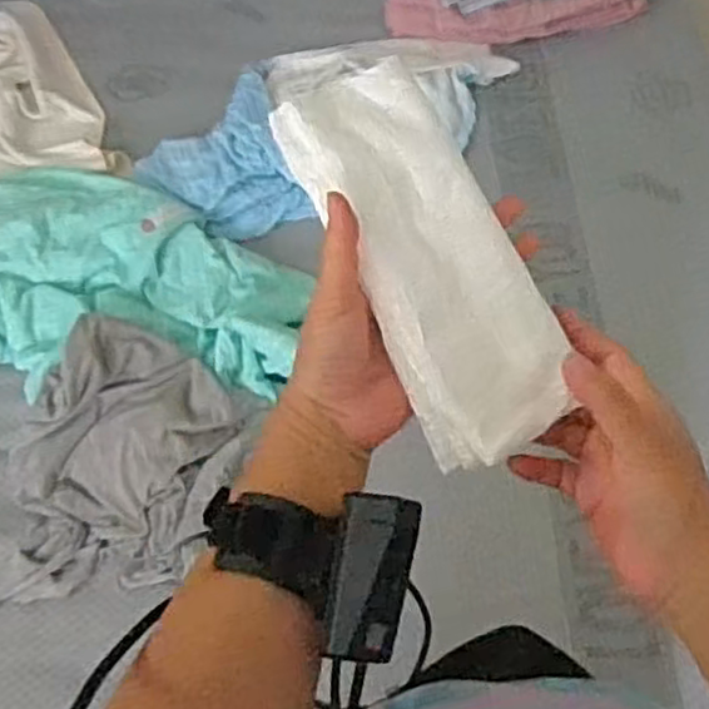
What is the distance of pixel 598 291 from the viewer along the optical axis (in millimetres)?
1236

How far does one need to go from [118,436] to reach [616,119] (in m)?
0.953

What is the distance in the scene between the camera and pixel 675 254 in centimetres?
121.4

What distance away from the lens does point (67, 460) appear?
110.2 cm

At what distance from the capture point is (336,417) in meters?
0.433

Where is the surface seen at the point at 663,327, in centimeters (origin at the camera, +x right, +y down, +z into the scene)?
(43.3, -3.8, 115.1)

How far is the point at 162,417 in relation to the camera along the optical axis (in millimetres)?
1087

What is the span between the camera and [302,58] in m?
1.443

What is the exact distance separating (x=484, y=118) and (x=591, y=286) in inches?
15.69

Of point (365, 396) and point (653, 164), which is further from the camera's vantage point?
point (653, 164)

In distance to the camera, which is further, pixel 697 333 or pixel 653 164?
pixel 653 164

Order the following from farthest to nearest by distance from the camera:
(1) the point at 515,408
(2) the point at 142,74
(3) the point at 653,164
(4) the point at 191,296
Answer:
(2) the point at 142,74, (3) the point at 653,164, (4) the point at 191,296, (1) the point at 515,408

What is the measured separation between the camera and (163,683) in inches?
14.50

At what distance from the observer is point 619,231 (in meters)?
1.282

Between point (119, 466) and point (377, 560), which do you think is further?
point (119, 466)

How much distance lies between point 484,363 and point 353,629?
139 mm

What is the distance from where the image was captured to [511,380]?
43.0 centimetres

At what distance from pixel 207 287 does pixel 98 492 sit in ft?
0.998

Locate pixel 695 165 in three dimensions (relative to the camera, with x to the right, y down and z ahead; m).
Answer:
(0.561, -0.308, 1.315)

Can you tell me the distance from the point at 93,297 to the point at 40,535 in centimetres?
32.1

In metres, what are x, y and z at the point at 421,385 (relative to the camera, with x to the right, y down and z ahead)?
(0.035, 0.015, 0.429)

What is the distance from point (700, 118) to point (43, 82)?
1.138 metres

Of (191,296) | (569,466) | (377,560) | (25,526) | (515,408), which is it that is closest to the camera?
(377,560)
